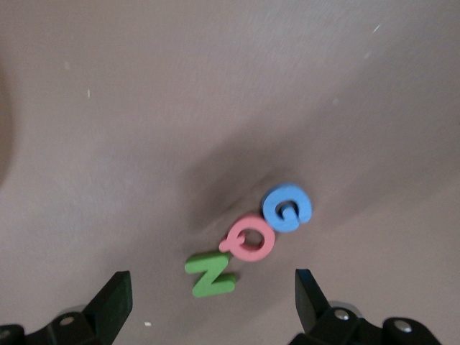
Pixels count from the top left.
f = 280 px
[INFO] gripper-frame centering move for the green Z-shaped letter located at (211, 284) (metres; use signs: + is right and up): -0.003, -0.025
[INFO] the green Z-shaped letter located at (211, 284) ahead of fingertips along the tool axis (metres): 0.036
